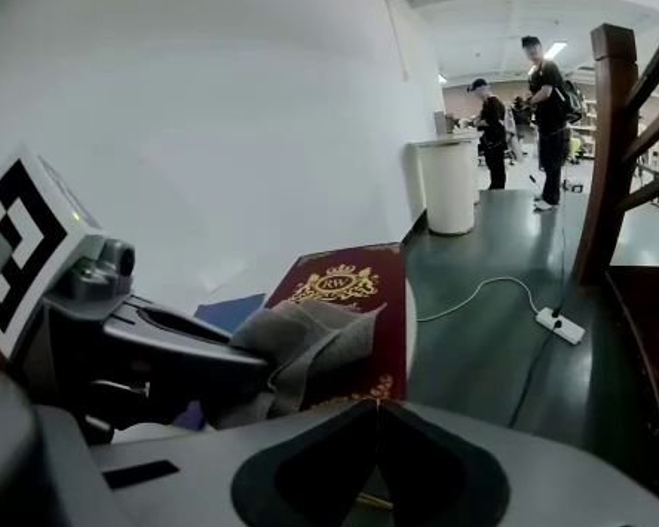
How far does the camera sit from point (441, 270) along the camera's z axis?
129.1 centimetres

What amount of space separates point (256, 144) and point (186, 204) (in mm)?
296

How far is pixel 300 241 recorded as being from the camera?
85.7 cm

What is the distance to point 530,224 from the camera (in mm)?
1421

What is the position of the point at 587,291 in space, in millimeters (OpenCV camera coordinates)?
(1345, 105, 712)

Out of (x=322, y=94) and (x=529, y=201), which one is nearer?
(x=322, y=94)

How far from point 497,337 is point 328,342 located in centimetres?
98.8

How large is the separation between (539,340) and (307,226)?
1.094 meters

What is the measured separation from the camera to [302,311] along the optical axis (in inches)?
6.35

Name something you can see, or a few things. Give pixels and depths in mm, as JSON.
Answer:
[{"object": "book", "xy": [348, 291], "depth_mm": 226}, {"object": "cloth", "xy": [309, 342], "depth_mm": 149}, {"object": "power strip", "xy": [564, 327], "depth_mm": 633}]

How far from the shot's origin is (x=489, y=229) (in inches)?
60.85

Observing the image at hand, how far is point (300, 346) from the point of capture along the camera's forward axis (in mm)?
148

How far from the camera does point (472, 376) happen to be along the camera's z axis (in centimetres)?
67.7

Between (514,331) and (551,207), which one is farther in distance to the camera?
(551,207)

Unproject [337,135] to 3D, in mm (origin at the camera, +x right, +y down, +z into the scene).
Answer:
(20, -597, 1008)

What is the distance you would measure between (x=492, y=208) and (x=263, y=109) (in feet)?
7.040

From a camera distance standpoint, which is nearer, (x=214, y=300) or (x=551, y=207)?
(x=214, y=300)

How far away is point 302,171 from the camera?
852 mm
